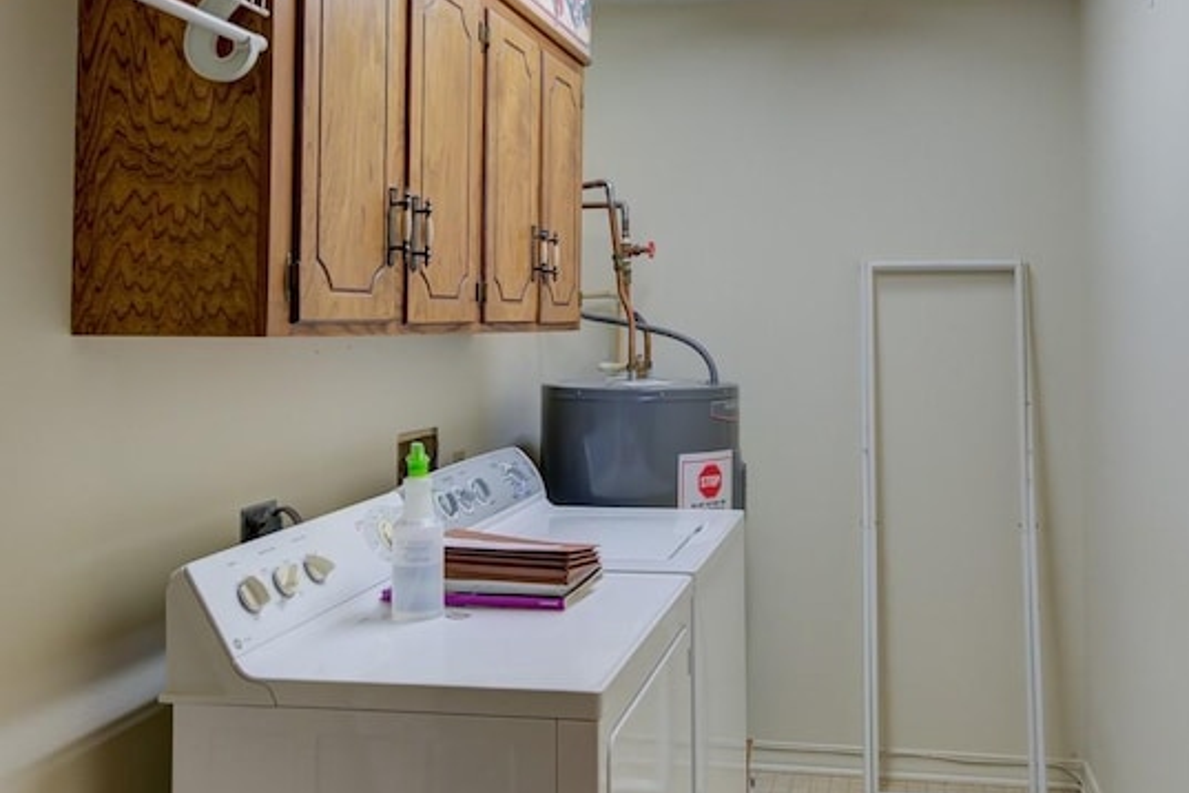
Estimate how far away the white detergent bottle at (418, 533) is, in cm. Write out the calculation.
Edges: (418, 443), (418, 621)
True size ≈ 29.8 cm
Apparent size = 621 - 443 = 178 px
Focal length ≈ 1150 px
Distance from the camera = focal length * true size / apparent size = 1150 * 29.8 / 178 = 192.5 cm
